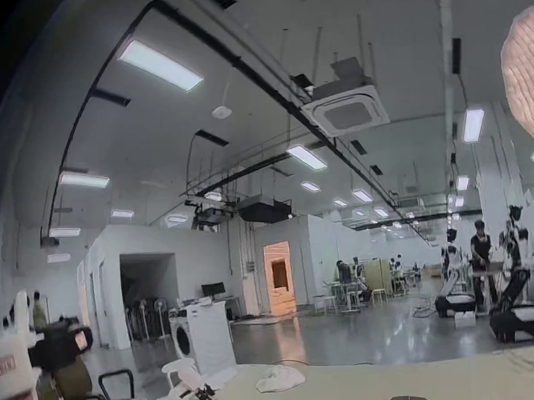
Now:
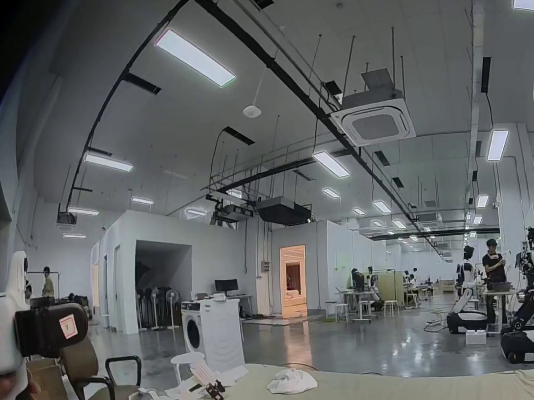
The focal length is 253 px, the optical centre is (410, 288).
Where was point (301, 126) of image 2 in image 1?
[273, 122]
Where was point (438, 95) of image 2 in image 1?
[411, 80]
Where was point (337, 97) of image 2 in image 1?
[308, 90]
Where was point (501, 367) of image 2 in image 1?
[491, 348]
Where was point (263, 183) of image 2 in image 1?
[241, 183]
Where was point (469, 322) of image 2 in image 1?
[457, 305]
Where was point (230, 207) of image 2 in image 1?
[210, 210]
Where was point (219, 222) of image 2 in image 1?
[200, 226]
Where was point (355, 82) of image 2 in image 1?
[325, 73]
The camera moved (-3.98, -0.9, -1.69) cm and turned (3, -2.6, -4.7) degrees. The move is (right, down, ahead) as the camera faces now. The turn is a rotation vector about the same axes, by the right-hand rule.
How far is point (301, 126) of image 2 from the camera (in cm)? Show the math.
Same point in image 1: (273, 122)
Lens distortion: too large to triangulate
Estimated depth ≈ 521.1 cm
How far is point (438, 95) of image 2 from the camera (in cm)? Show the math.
Same point in image 1: (411, 80)
Lens distortion: too large to triangulate
Estimated depth ≈ 466.7 cm
